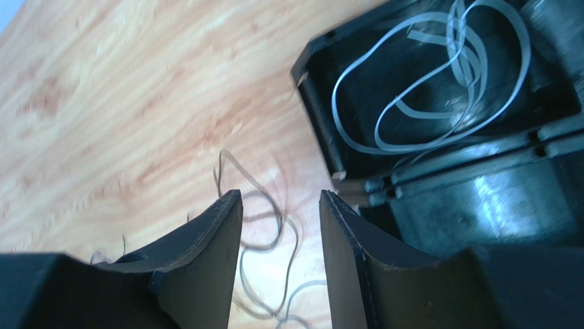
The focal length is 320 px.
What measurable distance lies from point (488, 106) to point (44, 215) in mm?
668

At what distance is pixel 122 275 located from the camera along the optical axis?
44mm

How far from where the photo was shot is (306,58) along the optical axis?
0.251 m

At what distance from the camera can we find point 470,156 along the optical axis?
0.205 metres

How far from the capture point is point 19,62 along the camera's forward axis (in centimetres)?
50.3

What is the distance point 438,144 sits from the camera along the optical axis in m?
0.279

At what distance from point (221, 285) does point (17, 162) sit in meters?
0.650

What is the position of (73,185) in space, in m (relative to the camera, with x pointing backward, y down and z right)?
(-0.492, 0.033, -0.350)

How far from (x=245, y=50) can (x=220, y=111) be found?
0.246 ft

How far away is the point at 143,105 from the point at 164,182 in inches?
4.10

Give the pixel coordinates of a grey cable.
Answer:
(463,35)

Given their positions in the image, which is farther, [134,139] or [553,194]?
[134,139]

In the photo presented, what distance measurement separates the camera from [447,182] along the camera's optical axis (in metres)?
0.212

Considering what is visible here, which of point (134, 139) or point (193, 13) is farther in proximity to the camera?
point (134, 139)

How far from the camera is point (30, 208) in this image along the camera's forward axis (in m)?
0.550

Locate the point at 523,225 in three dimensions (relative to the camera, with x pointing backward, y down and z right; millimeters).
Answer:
(-267, 50, 190)

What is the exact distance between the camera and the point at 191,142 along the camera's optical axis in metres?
0.389

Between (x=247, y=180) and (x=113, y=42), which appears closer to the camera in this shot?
(x=247, y=180)
